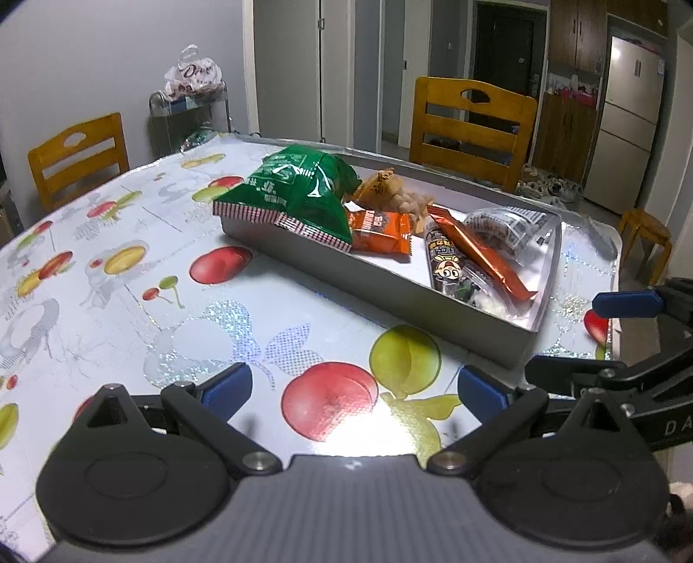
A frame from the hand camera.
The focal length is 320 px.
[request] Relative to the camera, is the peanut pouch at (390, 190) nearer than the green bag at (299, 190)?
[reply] No.
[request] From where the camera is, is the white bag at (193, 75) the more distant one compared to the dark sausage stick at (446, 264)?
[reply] Yes.
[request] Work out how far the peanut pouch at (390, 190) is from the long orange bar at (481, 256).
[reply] Approximately 117 mm.
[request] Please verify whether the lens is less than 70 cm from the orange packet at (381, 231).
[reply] Yes.
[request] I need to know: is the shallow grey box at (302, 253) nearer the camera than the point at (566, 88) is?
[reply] Yes.
